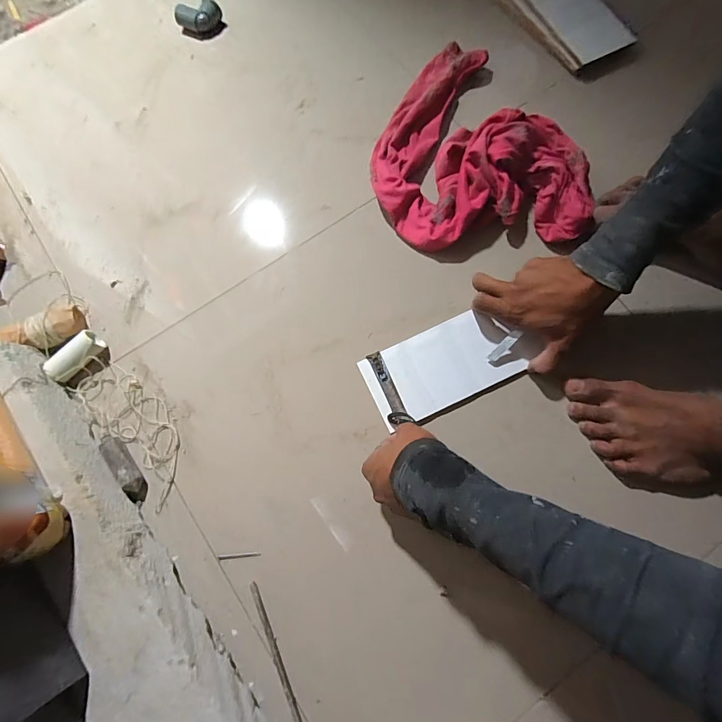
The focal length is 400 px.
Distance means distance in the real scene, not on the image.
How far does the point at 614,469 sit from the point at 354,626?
34.9 centimetres

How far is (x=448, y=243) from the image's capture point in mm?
532

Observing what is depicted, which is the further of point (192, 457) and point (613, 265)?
point (192, 457)

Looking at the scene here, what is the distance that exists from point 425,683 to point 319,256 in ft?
1.73

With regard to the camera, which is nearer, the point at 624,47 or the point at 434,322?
the point at 434,322

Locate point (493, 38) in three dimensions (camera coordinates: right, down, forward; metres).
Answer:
(0.197, -0.480, 0.593)

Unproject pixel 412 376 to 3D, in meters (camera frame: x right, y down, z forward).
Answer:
(0.065, 0.020, 0.499)

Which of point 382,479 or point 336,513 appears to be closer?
point 382,479

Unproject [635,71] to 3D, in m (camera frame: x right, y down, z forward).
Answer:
(0.410, -0.434, 0.596)

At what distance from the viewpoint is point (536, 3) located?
0.60 m

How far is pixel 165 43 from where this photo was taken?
0.62 metres

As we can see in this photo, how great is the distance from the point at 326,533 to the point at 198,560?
148mm

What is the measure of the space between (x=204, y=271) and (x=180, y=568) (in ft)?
1.22

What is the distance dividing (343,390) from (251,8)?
0.63 metres

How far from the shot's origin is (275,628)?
0.43 m

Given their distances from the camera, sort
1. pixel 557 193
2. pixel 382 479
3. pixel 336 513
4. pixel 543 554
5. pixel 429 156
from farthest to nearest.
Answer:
pixel 429 156 > pixel 557 193 > pixel 336 513 > pixel 382 479 > pixel 543 554

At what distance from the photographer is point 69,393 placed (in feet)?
1.63

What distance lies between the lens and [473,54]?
589 millimetres

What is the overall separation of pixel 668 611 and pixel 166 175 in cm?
71.3

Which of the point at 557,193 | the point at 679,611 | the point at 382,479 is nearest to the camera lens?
the point at 679,611

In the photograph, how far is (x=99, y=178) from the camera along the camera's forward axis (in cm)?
58.2

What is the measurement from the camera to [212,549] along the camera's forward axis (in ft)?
1.50

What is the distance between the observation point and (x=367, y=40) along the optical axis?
24.51 inches
